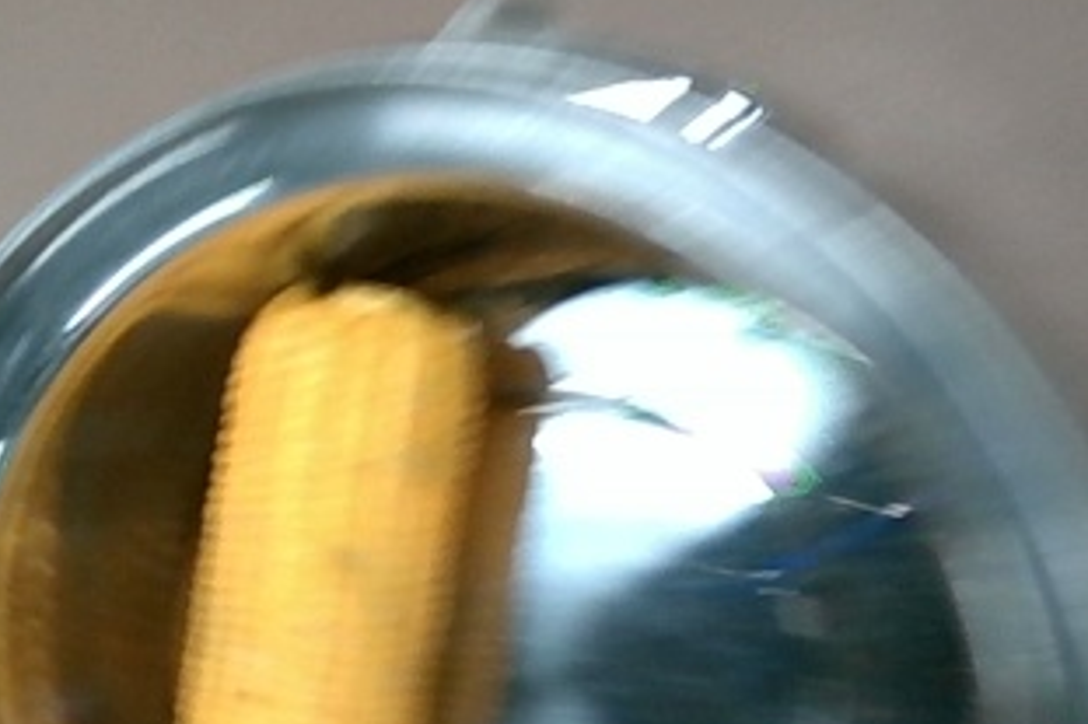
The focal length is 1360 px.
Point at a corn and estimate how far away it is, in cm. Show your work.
Pixel: (355, 382)
Opposite edges: (191, 627), (436, 670)
Apparent span = √((436 - 191)² + (670 - 627)²) = 249 px
Real span ≈ 5.6 cm
Distance = focal length · real span / apparent span = 1360 · 5.6 / 249 = 30.6 cm
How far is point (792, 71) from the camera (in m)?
0.334
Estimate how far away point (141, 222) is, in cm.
24.7
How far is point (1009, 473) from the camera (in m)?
0.195
